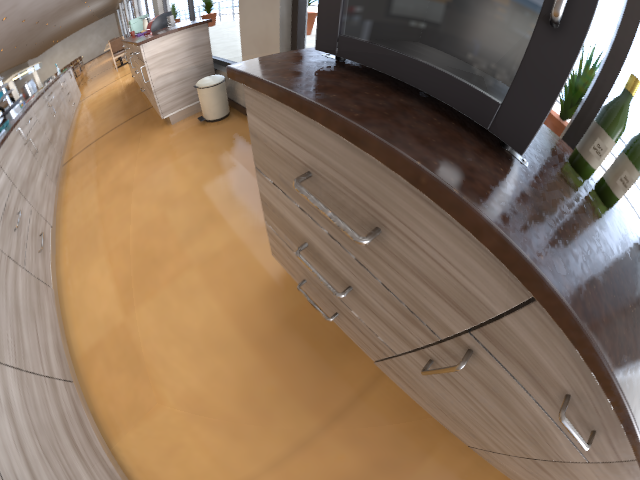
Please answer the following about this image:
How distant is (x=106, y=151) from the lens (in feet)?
5.236

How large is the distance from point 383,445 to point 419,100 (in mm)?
1124

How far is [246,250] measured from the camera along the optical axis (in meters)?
1.148

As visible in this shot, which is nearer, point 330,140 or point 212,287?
point 330,140

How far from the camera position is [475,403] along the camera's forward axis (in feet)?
1.322

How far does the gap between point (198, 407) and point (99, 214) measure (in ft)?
4.764

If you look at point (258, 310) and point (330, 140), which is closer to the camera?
point (330, 140)

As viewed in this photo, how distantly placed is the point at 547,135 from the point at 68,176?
3.307 m

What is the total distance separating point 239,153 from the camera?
1.547 metres

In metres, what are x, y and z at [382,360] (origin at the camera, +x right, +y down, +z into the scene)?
(0.209, 0.402, 0.719)

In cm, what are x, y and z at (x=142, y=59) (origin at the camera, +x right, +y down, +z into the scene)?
(-143.9, -146.3, 118.3)

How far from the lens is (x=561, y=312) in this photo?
15.1cm

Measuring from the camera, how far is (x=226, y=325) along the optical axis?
3.097 feet

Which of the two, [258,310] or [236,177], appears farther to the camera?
[236,177]

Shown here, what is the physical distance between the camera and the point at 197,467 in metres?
0.580

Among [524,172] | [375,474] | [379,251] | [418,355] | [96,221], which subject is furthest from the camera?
[96,221]

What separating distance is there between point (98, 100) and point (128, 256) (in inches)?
162.67

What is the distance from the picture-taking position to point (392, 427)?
29.41 inches

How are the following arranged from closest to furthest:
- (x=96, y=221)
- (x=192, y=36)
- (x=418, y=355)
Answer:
1. (x=418, y=355)
2. (x=96, y=221)
3. (x=192, y=36)

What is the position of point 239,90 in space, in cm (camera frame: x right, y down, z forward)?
(-67.8, -125.9, 168.7)

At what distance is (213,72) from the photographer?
66.80 inches

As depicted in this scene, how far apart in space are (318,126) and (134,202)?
5.117 ft

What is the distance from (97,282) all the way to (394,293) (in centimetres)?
151.8
